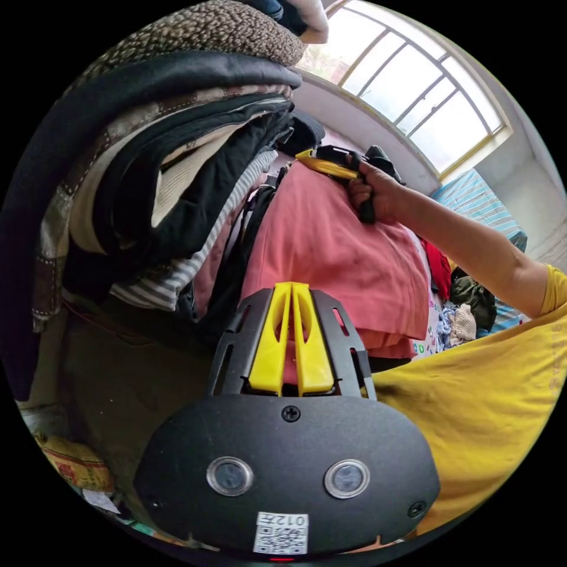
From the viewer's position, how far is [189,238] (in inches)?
4.68

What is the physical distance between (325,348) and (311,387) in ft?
0.071

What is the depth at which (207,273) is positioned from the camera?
0.249 meters

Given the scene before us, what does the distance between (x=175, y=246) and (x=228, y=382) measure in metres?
0.107

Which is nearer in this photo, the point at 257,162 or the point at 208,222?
the point at 208,222

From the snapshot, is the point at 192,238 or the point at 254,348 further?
the point at 192,238

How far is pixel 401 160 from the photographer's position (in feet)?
4.632

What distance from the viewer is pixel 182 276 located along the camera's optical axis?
136 millimetres

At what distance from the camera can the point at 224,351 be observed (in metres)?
0.075

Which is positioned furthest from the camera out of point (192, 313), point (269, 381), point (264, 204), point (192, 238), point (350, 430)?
point (264, 204)

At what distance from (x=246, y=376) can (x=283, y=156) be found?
92.8 centimetres

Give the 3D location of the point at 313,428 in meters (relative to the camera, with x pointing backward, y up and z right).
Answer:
(-0.042, -0.045, 0.009)

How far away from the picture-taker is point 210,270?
0.255m

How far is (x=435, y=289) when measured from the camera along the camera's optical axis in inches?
34.08

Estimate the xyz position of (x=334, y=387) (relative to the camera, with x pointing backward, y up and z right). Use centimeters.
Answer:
(-6.3, -4.3, 2.1)

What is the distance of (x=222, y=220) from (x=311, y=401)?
180 millimetres

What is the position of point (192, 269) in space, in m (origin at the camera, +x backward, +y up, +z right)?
(-0.145, 0.019, -0.089)

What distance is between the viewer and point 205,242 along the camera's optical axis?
5.81 inches

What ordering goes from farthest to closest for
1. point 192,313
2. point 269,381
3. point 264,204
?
point 264,204 > point 192,313 > point 269,381

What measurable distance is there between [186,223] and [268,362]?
118mm

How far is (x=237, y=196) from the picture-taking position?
0.623 ft

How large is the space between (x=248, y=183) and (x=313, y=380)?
0.245 m

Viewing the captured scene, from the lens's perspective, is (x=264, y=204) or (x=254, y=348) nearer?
(x=254, y=348)
